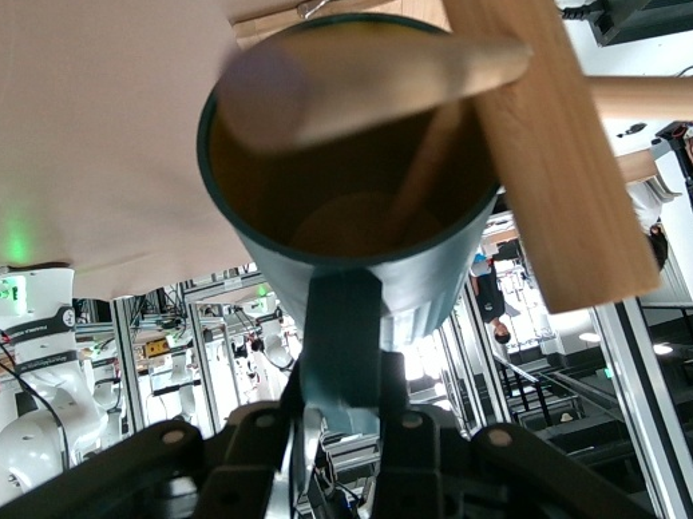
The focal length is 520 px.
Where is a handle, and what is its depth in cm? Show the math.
Location: (585, 244)
Edge pixels: (475, 103), (577, 65)
Size in pixels = √((577 - 475)² + (103 - 65)²) = 109 px
True size ≈ 2.5 cm
Depth = focal length · true size / size in pixels = 520 · 2.5 / 109 = 11.9 cm
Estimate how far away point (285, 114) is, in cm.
10.6
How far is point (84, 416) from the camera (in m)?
1.086
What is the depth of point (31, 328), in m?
1.054
